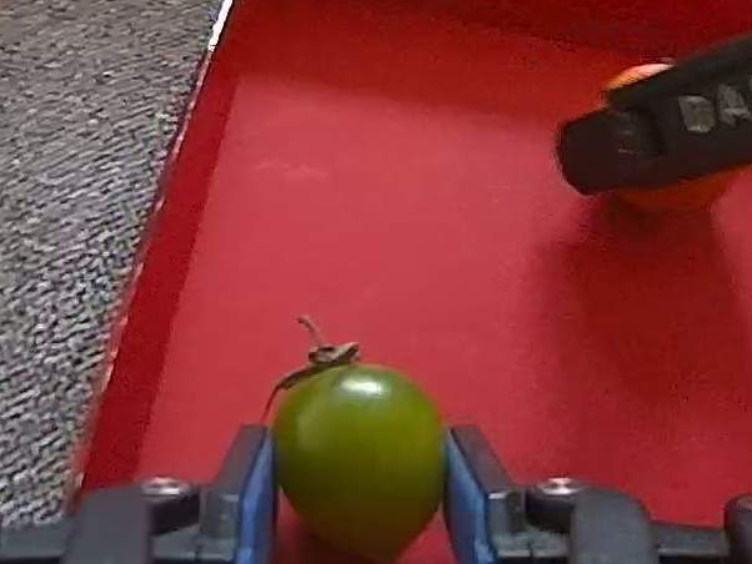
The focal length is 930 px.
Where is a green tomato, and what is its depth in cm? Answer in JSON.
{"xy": [359, 474], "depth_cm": 13.9}
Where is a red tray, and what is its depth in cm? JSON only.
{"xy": [440, 253], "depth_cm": 22.0}
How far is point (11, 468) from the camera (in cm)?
17.2
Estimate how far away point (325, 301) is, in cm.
20.6
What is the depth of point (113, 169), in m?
0.232
